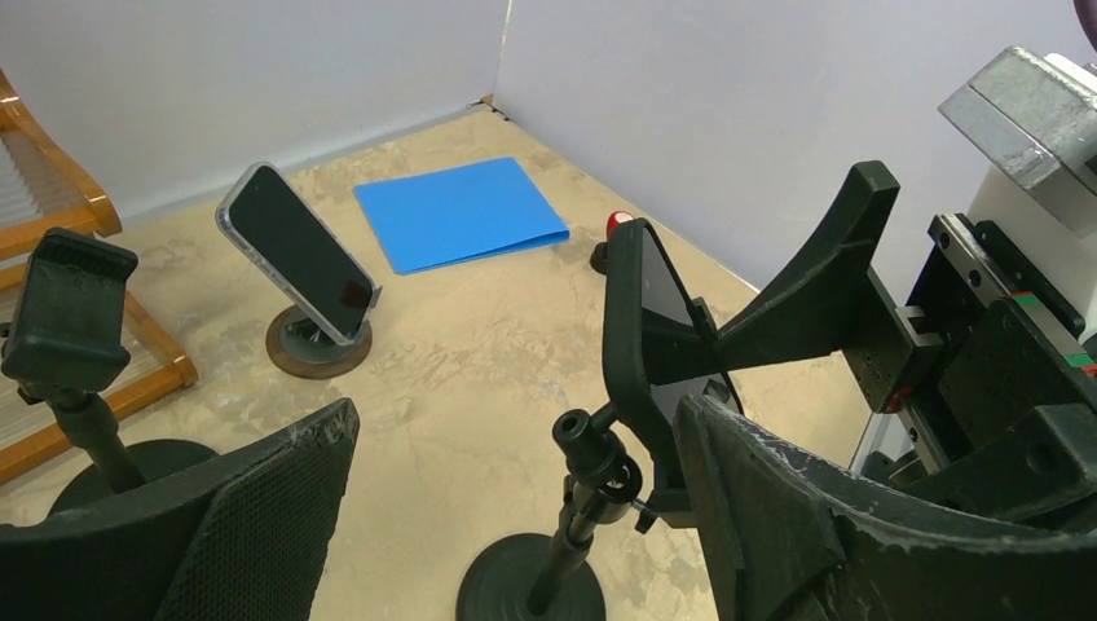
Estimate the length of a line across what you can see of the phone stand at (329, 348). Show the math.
Physical size: about 9.1 cm
Opposite edges: (266, 335), (366, 356)
Apparent size = sqrt((366 - 266)^2 + (356 - 335)^2) = 102 px
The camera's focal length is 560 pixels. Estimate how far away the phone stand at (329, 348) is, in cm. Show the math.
Distance = focal length * physical size / apparent size = 560 * 9.1 / 102 = 50.0 cm
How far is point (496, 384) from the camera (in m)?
0.543
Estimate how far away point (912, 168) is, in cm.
61.8
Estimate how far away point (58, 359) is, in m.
0.222
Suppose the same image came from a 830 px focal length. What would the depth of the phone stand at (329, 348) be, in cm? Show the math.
Distance = focal length * physical size / apparent size = 830 * 9.1 / 102 = 74.0 cm
